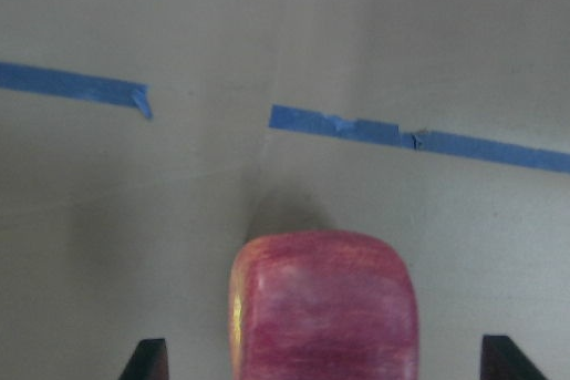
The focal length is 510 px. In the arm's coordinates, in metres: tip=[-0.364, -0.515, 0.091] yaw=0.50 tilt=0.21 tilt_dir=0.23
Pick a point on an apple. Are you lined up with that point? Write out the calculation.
Apple: pixel (323, 311)
Where the gripper would land: (302, 312)
Gap right in the picture ≈ 0.008 m
Gap up in the picture ≈ -0.001 m
Picture right, in the arm's axes = (cos(yaw), sin(yaw)) = (cos(0.50), sin(0.50)) = (0.878, 0.479)
Picture up, in the arm's axes = (-sin(yaw), cos(yaw)) = (-0.479, 0.878)
Move = gap right * picture right + gap up * picture up = 0.008 * (0.878, 0.479) + (-0.001) * (-0.479, 0.878) = (0.008, 0.003) m
New position = tip + move = (-0.364, -0.515) + (0.008, 0.003) = (-0.356, -0.512) m
Length of the move = sqrt(0.008^2 + 0.003^2) = 0.009 m
Lined up (within 0.02 m)? 0.009 < 0.02, so yes
